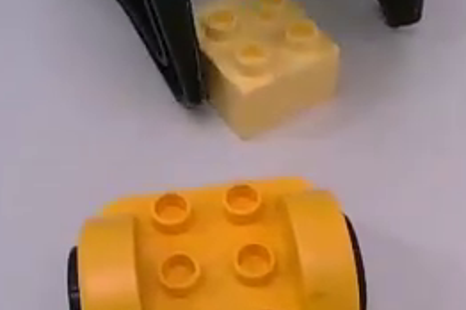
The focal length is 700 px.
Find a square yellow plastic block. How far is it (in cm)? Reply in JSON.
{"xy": [273, 59], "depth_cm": 18.9}
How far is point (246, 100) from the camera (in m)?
0.187
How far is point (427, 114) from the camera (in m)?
0.204
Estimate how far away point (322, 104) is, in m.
0.206
